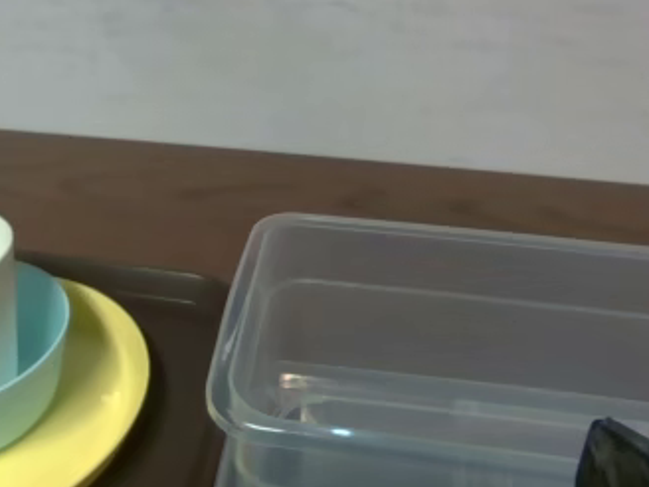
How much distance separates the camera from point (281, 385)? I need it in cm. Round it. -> 34
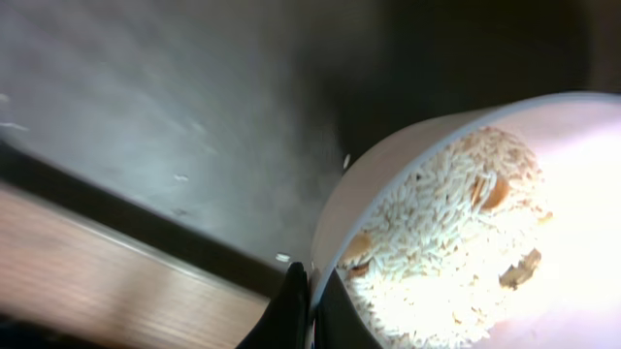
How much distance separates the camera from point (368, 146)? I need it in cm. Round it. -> 16
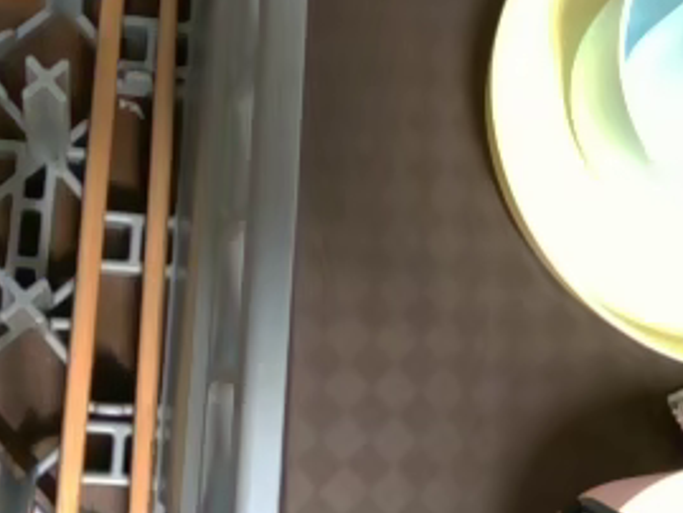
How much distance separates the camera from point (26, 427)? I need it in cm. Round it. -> 25
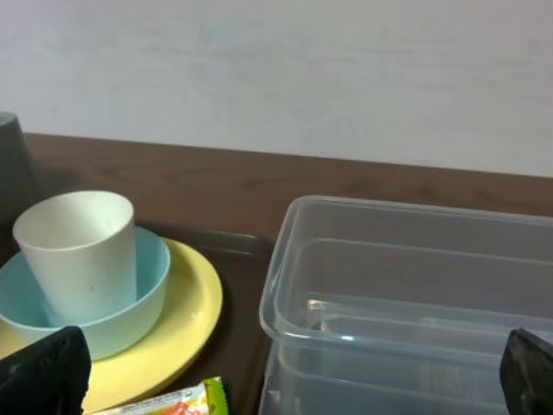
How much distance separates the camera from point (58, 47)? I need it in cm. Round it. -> 60
